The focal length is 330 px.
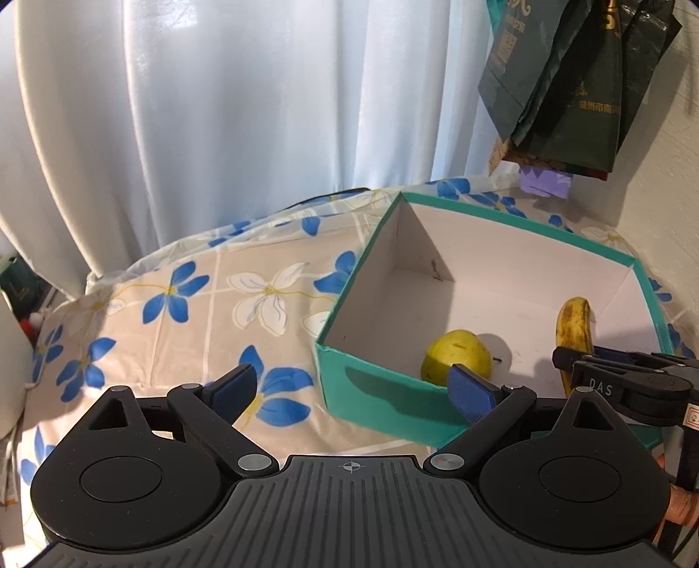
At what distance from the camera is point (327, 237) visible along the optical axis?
17.19 inches

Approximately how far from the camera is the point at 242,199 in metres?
0.500

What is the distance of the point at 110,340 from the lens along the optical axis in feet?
1.071

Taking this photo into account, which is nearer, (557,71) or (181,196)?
(557,71)

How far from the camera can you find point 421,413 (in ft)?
0.672

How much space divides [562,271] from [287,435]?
329mm

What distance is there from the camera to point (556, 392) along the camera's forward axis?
0.273m

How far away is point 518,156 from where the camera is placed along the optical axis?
40.6 cm

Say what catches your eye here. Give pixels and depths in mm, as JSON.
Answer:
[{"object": "purple packet", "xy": [546, 184], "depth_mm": 406}, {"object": "pear", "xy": [456, 354], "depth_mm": 249}, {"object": "banana", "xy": [574, 336], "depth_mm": 221}, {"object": "box", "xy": [376, 396], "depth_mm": 211}]

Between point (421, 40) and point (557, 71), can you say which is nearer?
point (557, 71)

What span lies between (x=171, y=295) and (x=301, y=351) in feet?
0.648

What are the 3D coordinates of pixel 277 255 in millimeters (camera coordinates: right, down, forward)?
(-96, -44, 424)

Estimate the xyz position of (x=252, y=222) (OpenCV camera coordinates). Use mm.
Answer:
(-152, -104, 489)

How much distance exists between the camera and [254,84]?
37.6cm

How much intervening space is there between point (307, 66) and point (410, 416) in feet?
1.480

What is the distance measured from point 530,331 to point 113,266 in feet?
1.970

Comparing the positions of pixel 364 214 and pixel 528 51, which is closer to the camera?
pixel 528 51

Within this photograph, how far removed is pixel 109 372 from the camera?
0.966 feet
